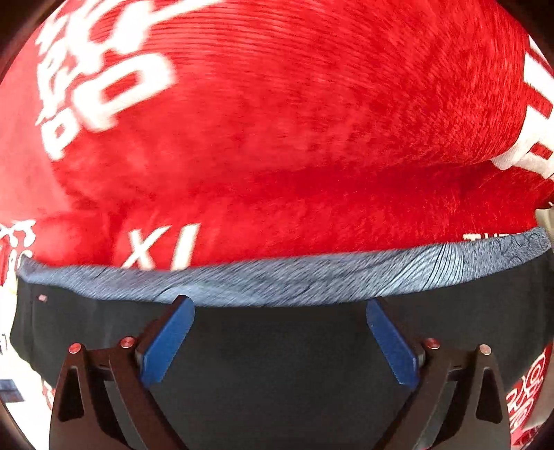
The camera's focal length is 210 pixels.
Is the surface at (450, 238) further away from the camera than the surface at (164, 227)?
nope

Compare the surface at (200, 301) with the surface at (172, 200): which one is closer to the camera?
Closer: the surface at (200, 301)

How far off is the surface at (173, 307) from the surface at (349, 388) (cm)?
The distance is about 12.0 centimeters.

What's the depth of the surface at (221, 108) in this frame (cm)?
That's 10.3 centimeters.

